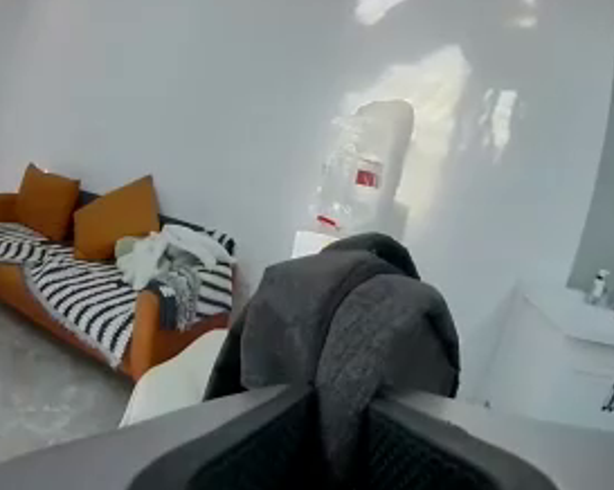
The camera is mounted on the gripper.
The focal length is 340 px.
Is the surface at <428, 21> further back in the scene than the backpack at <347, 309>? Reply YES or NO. YES
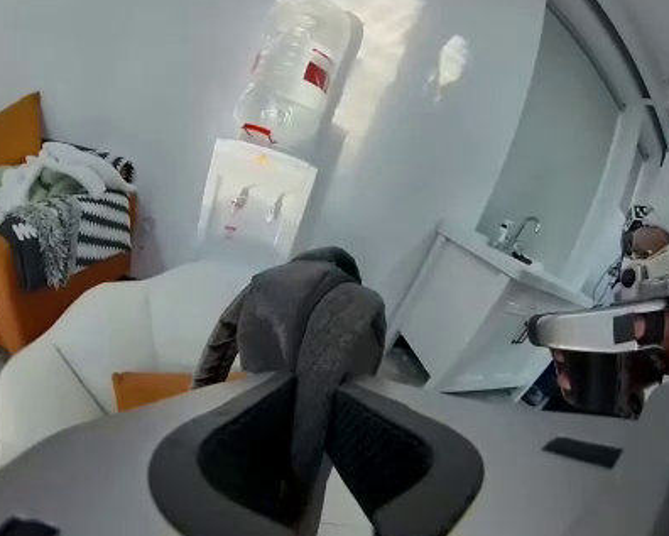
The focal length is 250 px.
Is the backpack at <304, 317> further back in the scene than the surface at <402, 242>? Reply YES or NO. NO
